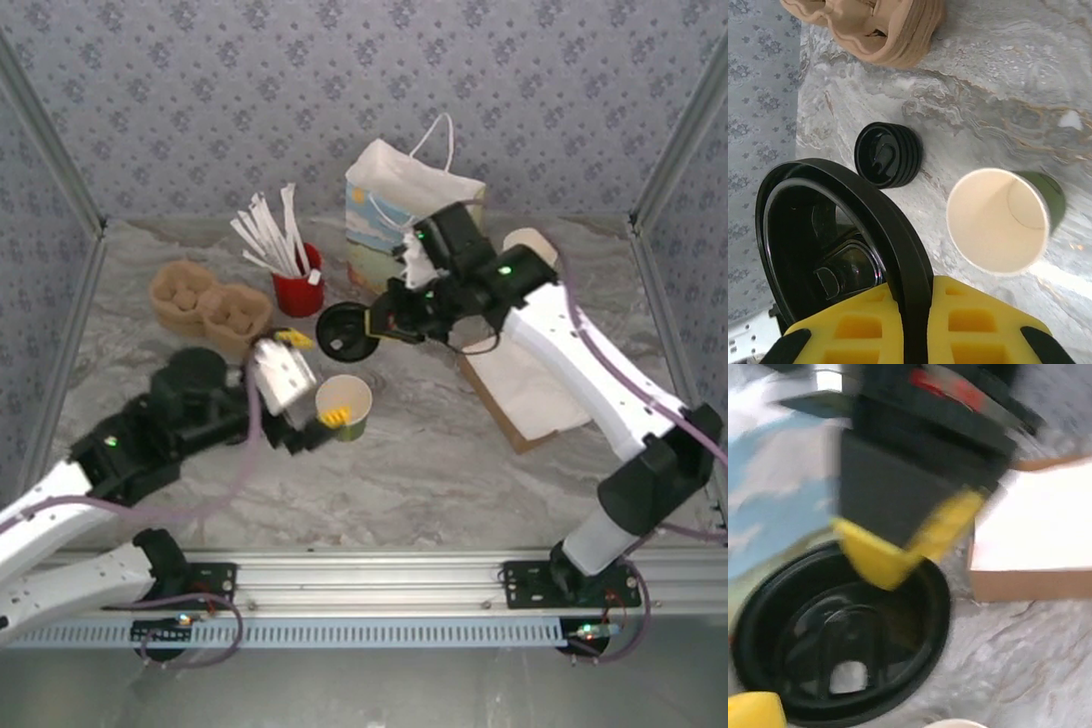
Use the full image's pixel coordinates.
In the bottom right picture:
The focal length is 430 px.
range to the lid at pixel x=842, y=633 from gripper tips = 0.121 meters
